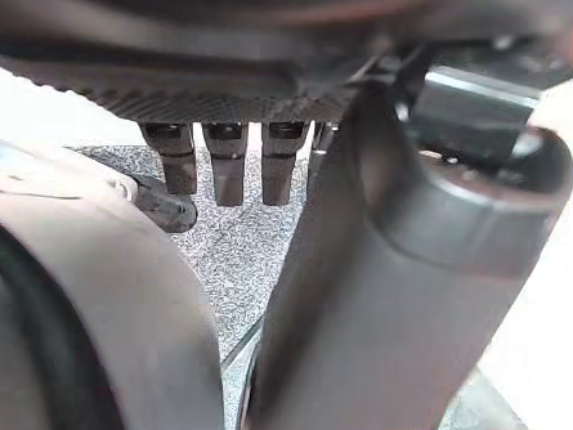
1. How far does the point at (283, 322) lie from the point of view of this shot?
0.073m
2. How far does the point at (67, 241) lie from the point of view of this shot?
0.086m
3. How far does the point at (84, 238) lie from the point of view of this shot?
0.090m
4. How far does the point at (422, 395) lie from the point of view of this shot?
0.067m
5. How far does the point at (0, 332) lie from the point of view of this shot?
0.065m
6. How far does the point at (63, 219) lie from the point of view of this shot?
0.092m
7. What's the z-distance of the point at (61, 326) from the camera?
0.072m
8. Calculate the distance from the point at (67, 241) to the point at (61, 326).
0.022m
